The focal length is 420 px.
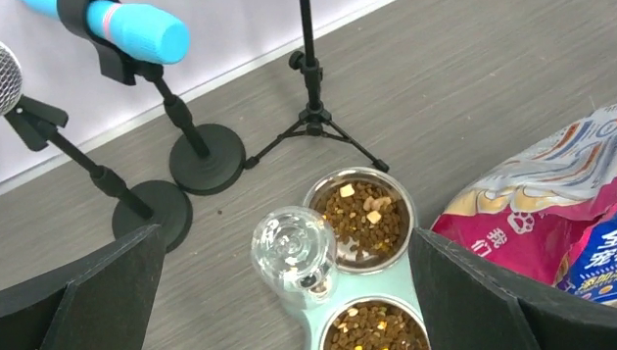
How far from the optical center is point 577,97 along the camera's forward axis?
0.615m

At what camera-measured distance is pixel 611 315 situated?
6.9cm

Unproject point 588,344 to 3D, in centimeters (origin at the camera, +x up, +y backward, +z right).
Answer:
(-2.4, -6.1, 4.0)

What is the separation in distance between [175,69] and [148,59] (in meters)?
0.294

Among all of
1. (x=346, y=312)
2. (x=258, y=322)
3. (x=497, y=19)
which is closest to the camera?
(x=346, y=312)

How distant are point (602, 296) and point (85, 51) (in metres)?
0.608

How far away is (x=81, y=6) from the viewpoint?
367 millimetres

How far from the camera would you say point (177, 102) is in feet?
1.565

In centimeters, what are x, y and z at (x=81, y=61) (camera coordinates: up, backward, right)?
(14.9, -54.1, -29.7)

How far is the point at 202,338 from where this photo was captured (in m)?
0.506

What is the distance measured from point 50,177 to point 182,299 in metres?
0.287

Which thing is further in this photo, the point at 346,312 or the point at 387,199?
the point at 387,199

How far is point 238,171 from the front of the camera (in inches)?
23.13

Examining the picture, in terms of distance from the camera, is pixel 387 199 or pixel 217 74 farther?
pixel 217 74

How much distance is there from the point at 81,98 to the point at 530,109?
63.8cm

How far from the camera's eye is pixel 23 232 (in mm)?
580

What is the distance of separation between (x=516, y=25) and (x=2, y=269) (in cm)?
83.9

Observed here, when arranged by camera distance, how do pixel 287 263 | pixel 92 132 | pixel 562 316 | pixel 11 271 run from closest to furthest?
1. pixel 562 316
2. pixel 287 263
3. pixel 11 271
4. pixel 92 132

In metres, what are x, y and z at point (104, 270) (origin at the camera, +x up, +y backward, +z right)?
(-0.023, -0.099, -0.049)

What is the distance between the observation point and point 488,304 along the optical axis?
0.090 meters

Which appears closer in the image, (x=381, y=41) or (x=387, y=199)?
(x=387, y=199)

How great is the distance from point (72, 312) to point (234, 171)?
50.3 centimetres

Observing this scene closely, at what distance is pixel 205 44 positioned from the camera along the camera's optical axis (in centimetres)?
62.3
